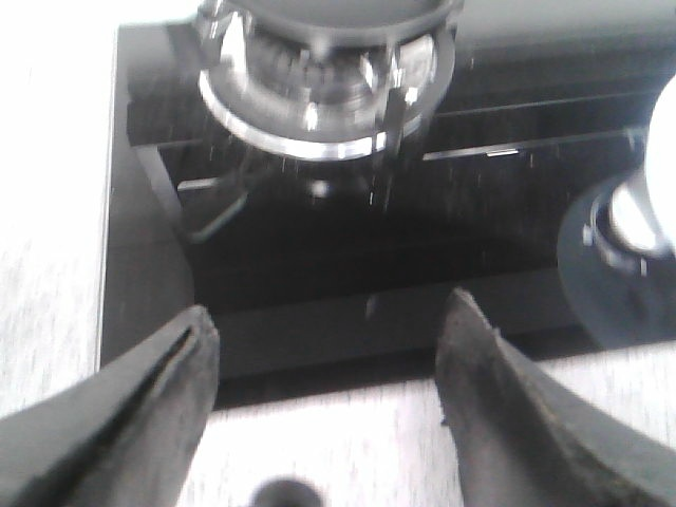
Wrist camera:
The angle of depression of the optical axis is 63 deg.
